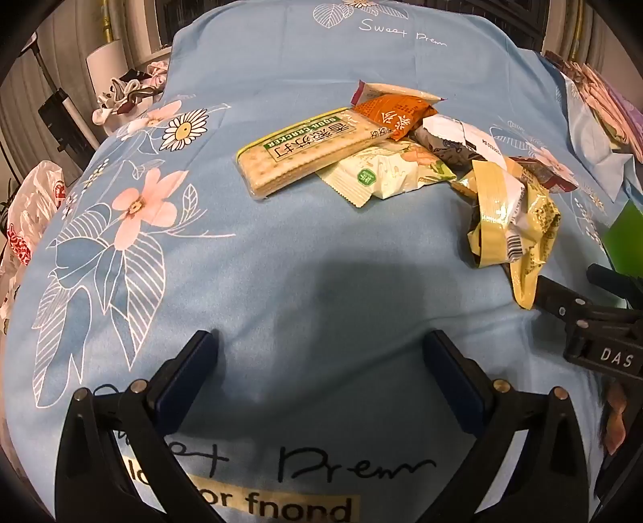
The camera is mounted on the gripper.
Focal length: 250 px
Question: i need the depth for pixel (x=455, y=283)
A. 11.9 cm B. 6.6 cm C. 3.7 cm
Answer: A

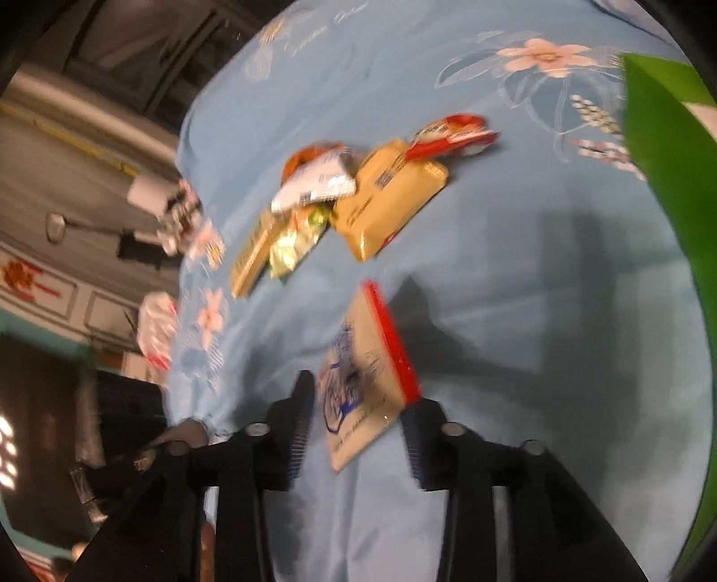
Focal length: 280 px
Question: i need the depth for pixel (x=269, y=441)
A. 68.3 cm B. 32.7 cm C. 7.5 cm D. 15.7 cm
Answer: C

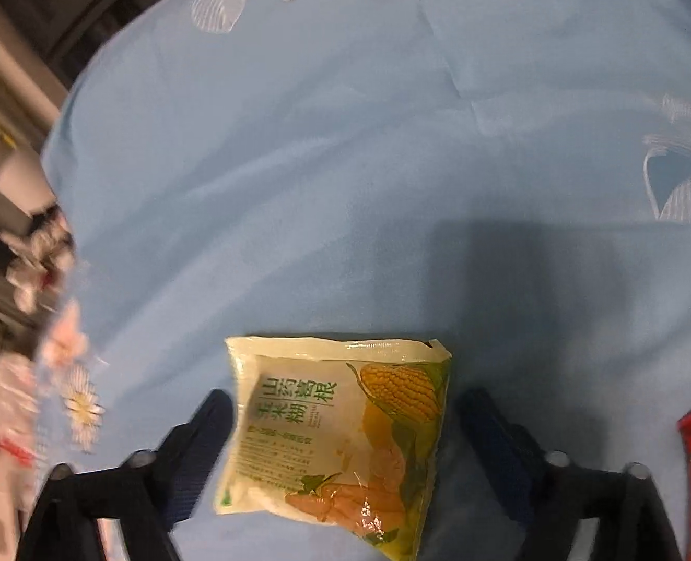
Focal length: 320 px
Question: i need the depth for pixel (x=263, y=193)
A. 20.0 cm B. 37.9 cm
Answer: A

